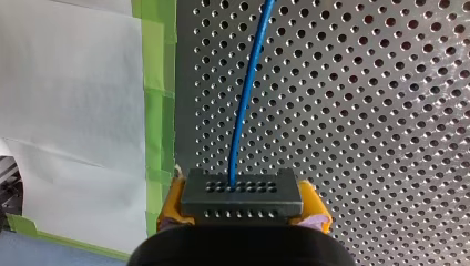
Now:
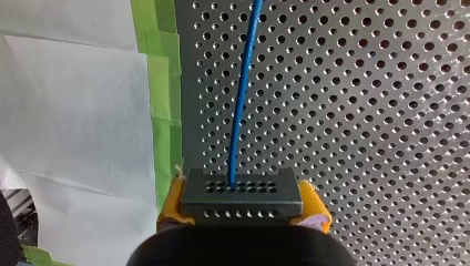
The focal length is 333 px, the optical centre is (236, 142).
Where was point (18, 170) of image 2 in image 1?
[3, 136]
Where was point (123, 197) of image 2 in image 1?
[112, 169]
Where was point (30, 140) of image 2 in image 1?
[16, 105]
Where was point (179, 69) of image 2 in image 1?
[174, 36]
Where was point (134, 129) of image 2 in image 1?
[125, 99]
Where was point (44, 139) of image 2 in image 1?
[31, 105]
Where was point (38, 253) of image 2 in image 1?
[22, 222]
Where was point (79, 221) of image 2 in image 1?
[65, 191]
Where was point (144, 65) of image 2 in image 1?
[138, 31]
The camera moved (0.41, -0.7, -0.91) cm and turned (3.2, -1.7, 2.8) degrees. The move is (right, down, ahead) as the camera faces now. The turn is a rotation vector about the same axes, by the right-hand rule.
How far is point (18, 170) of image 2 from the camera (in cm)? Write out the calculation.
Same point in image 1: (3, 136)
Lens distortion: small
With the camera's turn undone = (3, 136) rotated by (-3.2, 1.7, -2.8) degrees = (18, 165)
Parallax in y = 165 - 170 = -5 px, too small to triangulate
Depth by eye: about 58.1 cm
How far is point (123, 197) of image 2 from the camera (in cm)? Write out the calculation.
Same point in image 1: (112, 169)
Lens distortion: small
With the camera's turn undone = (112, 169) rotated by (-3.2, 1.7, -2.8) degrees = (124, 193)
Parallax in y = 193 - 197 = -4 px, too small to triangulate
Depth by eye: about 52.4 cm
